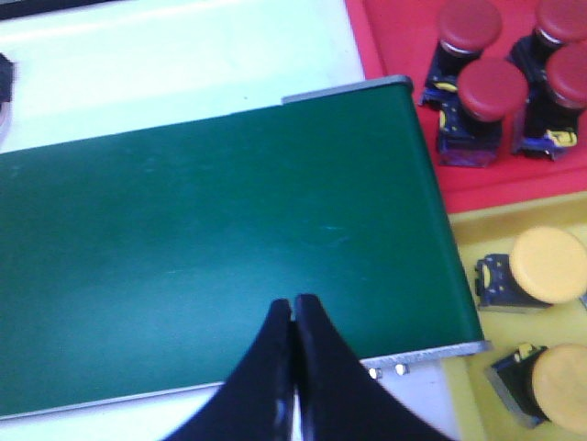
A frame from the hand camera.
The range from the camera to the surface at 22,91 is 377 mm.
The range from the camera to the surface at 130,322 is 235 mm.
The range from the camera to the surface at 257,343 is 90 mm.
The range from the camera to the surface at 293,328 is 96 mm.
The range from the camera to the surface at 77,302 is 241 mm.
The range from the camera to the surface at 127,315 is 237 mm.
The distance from the camera to the surface at 33,197 is 261 mm.
As the crow flies, the surface at 130,322 to the surface at 77,302 is 32 mm.
